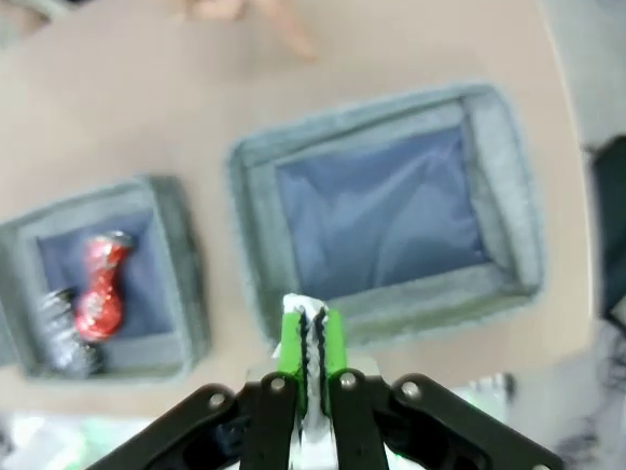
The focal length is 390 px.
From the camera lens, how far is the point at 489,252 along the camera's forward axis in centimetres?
40.9

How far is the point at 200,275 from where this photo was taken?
0.447 metres

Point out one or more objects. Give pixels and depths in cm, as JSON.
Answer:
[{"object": "paper", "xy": [311, 306], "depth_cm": 14.6}]

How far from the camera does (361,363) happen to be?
11.9 cm

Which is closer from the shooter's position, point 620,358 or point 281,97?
point 281,97

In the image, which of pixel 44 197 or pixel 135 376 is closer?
pixel 135 376

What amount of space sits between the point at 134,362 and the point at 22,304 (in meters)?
0.190

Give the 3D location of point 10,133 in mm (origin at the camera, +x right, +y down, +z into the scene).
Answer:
(-459, -157, 459)

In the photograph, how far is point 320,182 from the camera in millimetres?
424

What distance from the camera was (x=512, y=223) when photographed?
349 mm

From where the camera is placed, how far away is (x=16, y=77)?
1.477ft

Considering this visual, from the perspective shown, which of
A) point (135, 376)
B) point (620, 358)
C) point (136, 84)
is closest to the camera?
point (135, 376)

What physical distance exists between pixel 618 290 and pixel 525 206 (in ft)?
2.927

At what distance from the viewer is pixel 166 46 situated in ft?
1.411

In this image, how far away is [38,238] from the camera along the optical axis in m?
0.457

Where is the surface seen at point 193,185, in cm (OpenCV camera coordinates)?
(-13.9, -5.7, 44.3)

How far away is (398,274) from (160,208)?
26.3 cm

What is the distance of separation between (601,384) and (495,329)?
1.432m
